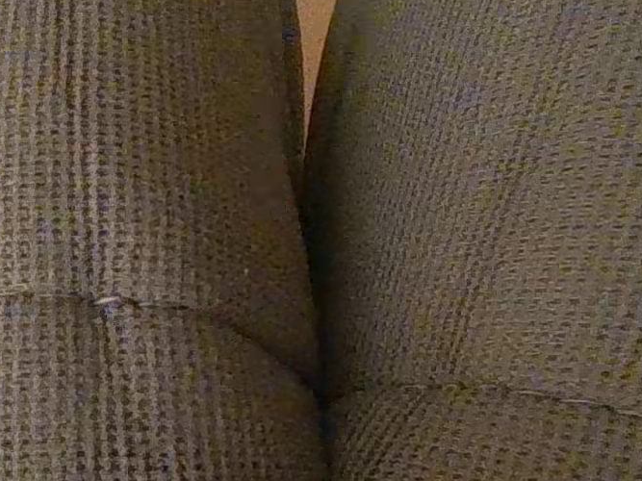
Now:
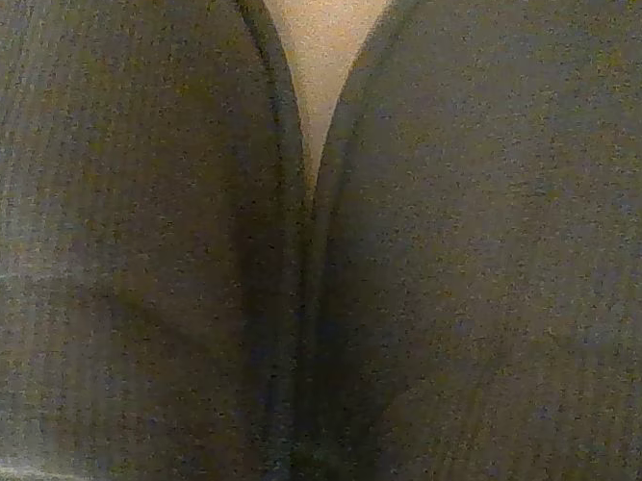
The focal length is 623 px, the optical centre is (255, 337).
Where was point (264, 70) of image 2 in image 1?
out of view
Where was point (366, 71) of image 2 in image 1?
out of view
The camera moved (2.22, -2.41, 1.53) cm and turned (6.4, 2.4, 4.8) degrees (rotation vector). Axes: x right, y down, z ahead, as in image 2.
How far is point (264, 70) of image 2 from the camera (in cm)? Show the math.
In image 1: out of view, so can't triangulate
Depth by eye ≈ 14.1 cm
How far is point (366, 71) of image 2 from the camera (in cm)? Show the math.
In image 1: out of view, so can't triangulate
Depth by eye ≈ 13.8 cm
